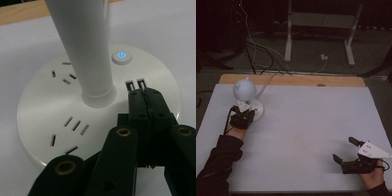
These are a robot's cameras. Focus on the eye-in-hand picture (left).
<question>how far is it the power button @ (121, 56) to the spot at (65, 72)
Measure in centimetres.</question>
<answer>around 4.6 cm</answer>
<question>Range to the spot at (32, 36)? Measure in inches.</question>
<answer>around 9.2 in</answer>
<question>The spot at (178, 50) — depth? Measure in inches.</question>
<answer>around 7.2 in</answer>
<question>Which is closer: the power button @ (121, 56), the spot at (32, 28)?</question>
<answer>the power button @ (121, 56)</answer>
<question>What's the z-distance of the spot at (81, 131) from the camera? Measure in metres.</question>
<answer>around 0.113 m</answer>
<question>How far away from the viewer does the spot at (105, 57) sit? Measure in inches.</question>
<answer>around 3.6 in</answer>
